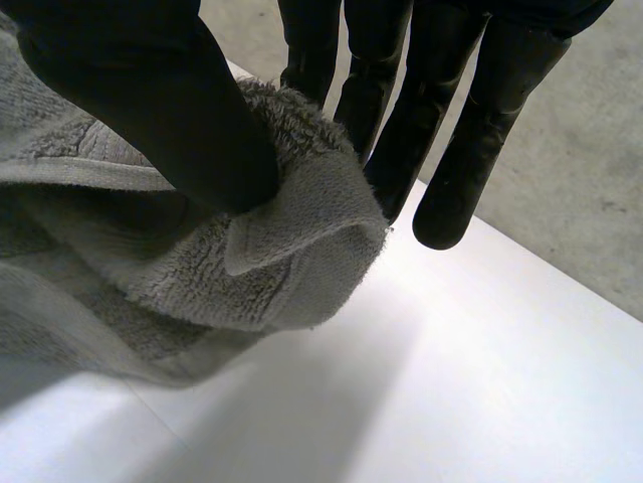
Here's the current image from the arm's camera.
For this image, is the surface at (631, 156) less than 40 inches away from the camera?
yes
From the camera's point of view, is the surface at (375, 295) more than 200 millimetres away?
yes
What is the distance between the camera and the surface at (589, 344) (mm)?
It's roughly 430 millimetres from the lens.
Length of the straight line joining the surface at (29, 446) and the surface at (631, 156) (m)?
Roughly 0.646 metres in a straight line.
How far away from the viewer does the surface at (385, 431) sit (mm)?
It's roughly 270 millimetres from the lens.
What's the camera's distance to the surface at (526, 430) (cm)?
It's about 31.0 centimetres away.
